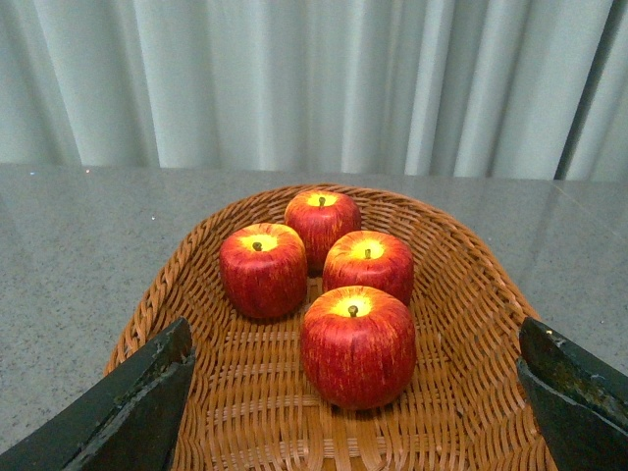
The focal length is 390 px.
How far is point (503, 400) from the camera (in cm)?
22.0
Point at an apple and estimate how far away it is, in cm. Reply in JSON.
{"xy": [358, 343], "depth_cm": 21.2}
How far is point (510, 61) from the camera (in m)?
0.563
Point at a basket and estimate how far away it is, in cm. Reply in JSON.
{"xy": [253, 416], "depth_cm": 23.8}
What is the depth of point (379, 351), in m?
0.212
